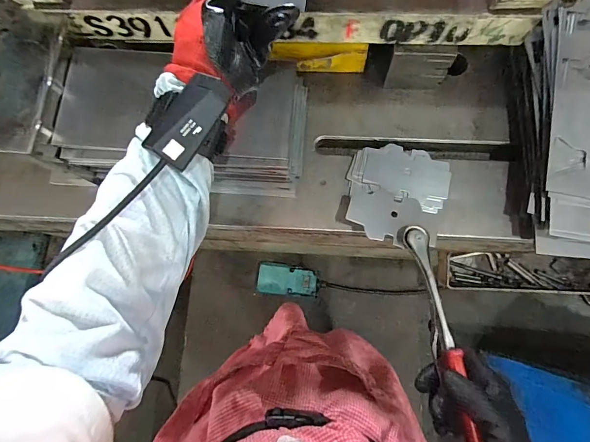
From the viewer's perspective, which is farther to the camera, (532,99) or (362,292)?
(362,292)

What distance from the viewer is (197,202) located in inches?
11.71

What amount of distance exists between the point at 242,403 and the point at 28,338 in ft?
0.767

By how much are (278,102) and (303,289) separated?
919 millimetres

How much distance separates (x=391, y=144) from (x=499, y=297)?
1182 mm

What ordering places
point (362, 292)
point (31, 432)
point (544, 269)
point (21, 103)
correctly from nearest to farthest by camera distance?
point (31, 432)
point (21, 103)
point (544, 269)
point (362, 292)

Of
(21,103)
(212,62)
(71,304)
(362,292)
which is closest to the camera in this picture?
(71,304)

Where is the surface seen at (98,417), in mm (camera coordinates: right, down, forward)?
(-115, 115, 226)

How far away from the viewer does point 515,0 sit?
345mm

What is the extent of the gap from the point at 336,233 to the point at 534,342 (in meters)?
1.299

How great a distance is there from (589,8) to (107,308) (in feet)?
2.023

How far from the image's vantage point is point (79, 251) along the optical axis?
0.853 ft

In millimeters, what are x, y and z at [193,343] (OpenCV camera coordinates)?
(-347, 422, 1305)

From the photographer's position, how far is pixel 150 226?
0.912 feet

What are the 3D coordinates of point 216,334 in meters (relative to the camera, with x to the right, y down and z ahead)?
(-0.272, 0.393, 1.316)

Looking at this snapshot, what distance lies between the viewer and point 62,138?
1.345ft

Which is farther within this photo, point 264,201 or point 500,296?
point 500,296

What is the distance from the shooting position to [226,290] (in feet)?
4.387

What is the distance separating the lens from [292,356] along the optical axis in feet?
1.551

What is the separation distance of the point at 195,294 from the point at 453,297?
3.199 feet

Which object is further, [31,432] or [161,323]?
[161,323]

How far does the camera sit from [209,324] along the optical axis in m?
1.319

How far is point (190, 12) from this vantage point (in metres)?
0.301
